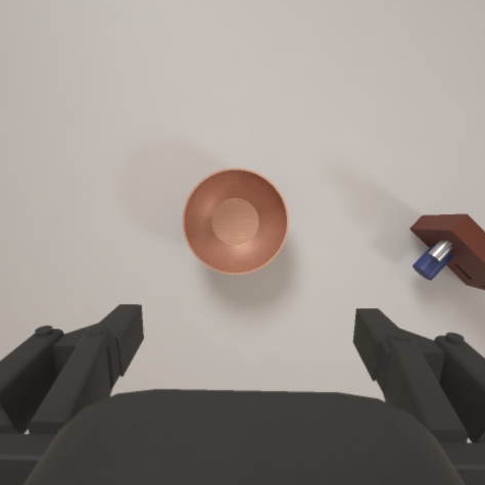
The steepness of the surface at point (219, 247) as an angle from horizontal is 41°.
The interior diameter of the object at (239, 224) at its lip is 9.6 cm.
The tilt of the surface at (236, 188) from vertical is 46°.
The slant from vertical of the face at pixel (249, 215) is 90°.
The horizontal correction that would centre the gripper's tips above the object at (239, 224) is 3.7 cm.
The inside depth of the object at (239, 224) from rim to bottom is 4.4 cm.
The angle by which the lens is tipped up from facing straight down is 4°.
